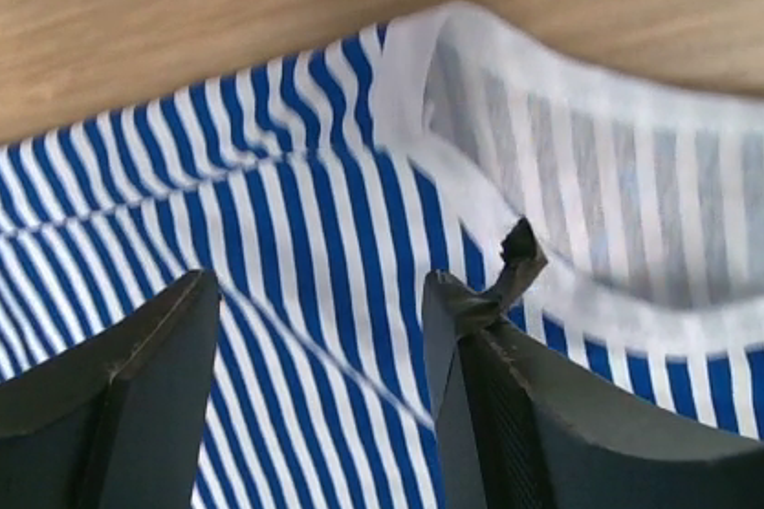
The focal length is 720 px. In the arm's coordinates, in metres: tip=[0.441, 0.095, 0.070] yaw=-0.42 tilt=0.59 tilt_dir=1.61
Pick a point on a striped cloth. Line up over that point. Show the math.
Striped cloth: pixel (728, 238)
Where the gripper would land: (374, 205)
Offset right in the image ≈ 0.089 m
Offset up in the image ≈ 0.000 m
Image right, in the arm's axes = (cos(yaw), sin(yaw)) = (cos(-0.42), sin(-0.42)) = (0.913, -0.408)
Image up, in the arm's axes = (-sin(yaw), cos(yaw)) = (0.408, 0.913)
Move = offset right × image right + offset up × image up = 0.089 × (0.913, -0.408) + 0.000 × (0.408, 0.913) = (0.081, -0.036) m
Target = tip + move = (0.441, 0.095) + (0.081, -0.036) = (0.522, 0.059) m
Length of the move = √(0.081² + (-0.036)²) = 0.089 m
Already lined up (within 0.02 m)? 0.089 ≥ 0.02, so no
